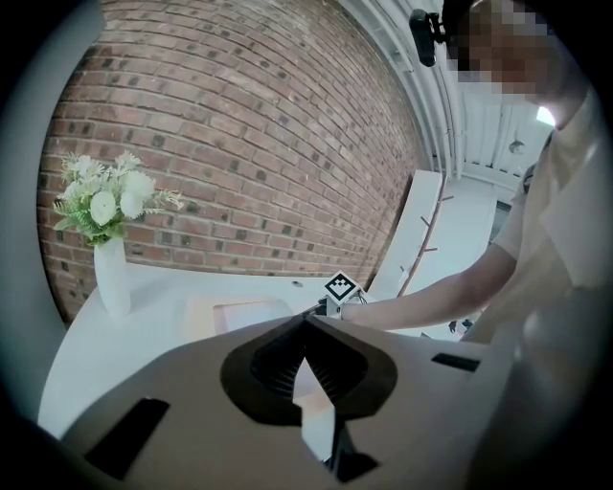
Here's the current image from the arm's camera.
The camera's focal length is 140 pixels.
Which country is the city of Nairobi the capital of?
Nairobi is the capital of Kenya.
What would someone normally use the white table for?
It is normally used for holding things or working at.
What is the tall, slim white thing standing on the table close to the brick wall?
A vase of flowers
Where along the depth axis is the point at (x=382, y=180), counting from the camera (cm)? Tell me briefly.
98.2 cm.
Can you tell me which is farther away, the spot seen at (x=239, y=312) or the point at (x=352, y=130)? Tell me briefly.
The point at (x=352, y=130) is further away.
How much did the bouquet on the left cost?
I can't tell what it cost from a photo.
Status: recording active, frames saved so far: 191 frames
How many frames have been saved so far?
So far, 191 frames have been saved.
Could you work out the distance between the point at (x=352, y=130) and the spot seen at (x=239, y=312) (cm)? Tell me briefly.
My estimate is 99.3 cm.
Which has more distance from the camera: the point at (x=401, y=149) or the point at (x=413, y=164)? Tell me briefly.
My answer is the point at (x=413, y=164).
